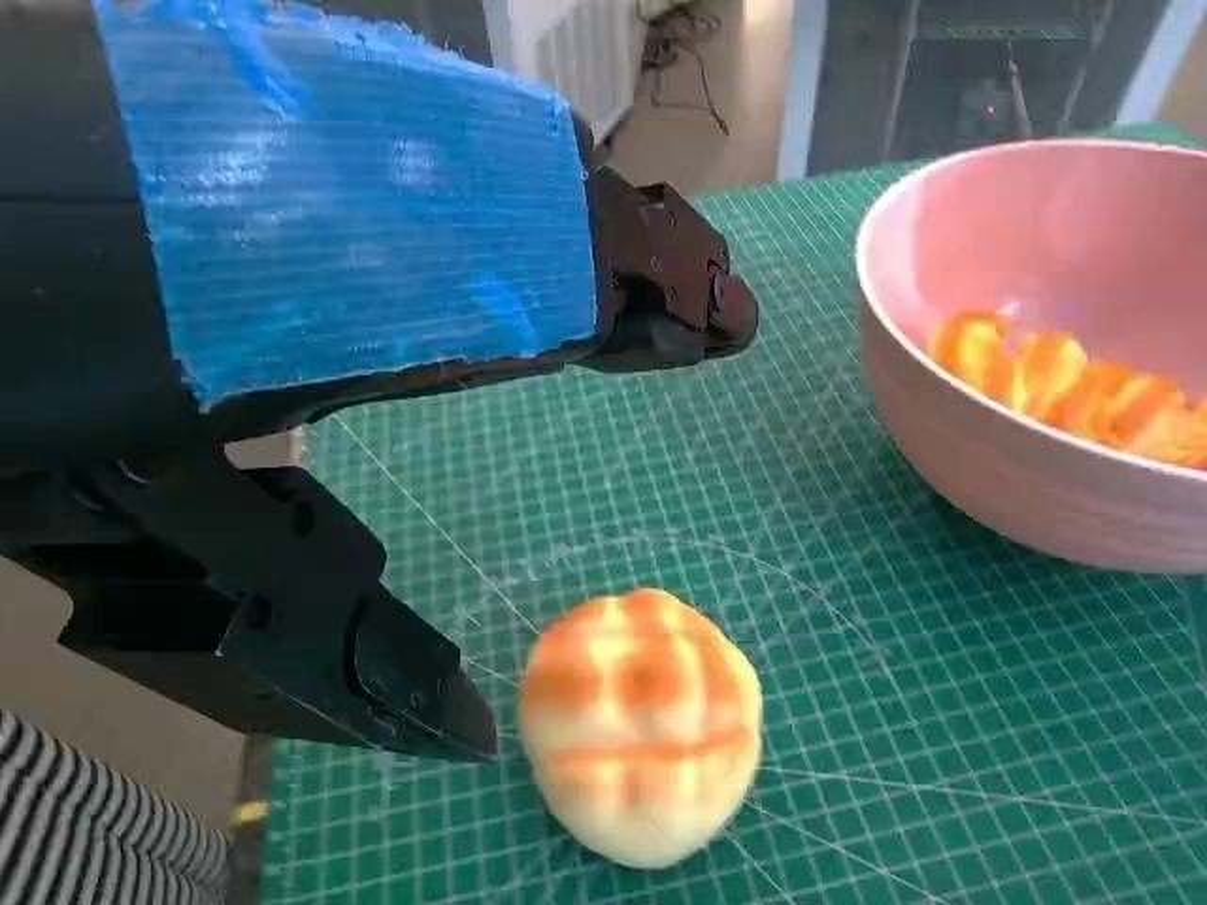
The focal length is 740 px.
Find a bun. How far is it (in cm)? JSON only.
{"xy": [642, 724], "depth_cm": 19.2}
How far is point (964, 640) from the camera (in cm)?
25.6
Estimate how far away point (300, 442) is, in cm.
34.9
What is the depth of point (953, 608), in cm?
26.5
